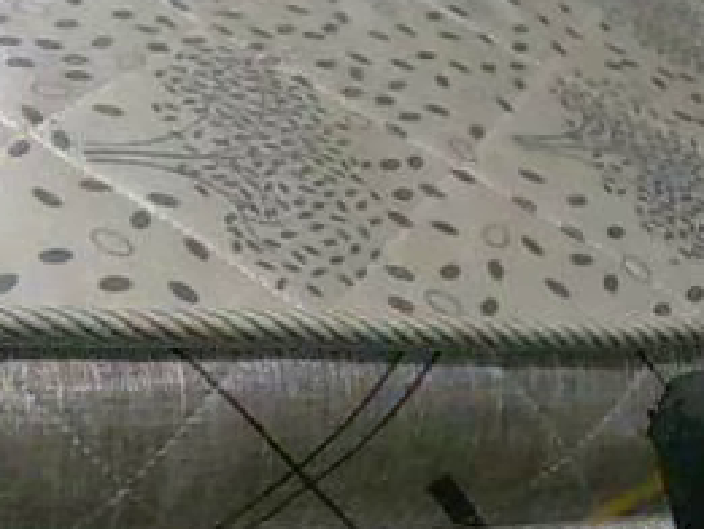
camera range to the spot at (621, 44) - 504 millimetres
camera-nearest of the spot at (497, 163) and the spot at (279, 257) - the spot at (279, 257)
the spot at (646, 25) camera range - 530 millimetres
